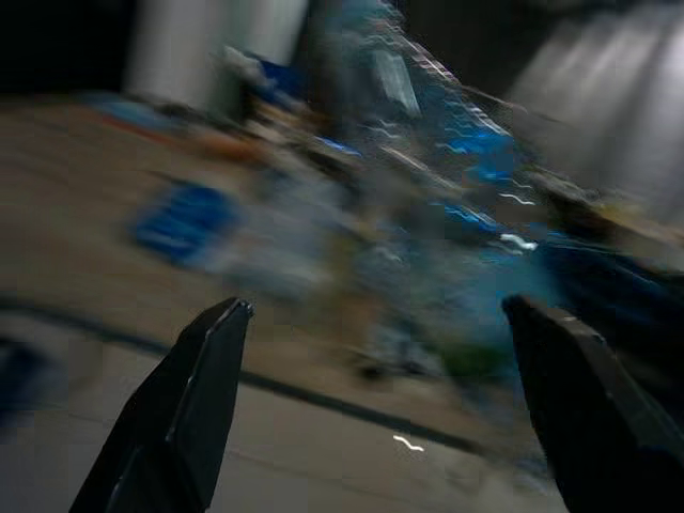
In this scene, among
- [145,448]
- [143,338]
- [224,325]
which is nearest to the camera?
[145,448]

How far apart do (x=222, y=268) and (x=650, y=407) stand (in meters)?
0.319

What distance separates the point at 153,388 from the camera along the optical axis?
0.245 ft

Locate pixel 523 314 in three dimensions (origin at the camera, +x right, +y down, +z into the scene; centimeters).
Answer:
(4.1, 1.4, 10.1)

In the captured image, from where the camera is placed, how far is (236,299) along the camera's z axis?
0.345 feet

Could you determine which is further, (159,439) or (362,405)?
(362,405)

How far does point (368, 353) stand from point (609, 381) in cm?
26.6

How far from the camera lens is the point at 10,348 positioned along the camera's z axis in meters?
0.241

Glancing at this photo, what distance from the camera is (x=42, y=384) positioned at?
23.3cm

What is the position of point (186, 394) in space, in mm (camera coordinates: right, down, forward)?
(-27, 24, 72)

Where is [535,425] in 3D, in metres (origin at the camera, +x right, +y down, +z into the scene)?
(0.039, 0.036, 0.090)

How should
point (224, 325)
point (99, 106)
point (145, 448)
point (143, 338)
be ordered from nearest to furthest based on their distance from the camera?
point (145, 448) < point (224, 325) < point (143, 338) < point (99, 106)

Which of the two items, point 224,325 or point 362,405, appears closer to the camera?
point 224,325

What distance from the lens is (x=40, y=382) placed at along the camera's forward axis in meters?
0.233

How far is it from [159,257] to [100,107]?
72.7 cm

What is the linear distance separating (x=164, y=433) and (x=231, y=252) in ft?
1.018

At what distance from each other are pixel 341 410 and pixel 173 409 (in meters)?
0.237

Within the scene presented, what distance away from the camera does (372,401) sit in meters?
0.302

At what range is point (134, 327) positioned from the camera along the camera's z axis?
28.3 cm

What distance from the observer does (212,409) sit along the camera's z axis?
81 millimetres

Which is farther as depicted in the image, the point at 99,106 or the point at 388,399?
the point at 99,106

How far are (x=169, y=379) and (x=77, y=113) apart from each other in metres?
0.959

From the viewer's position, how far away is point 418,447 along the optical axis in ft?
0.942
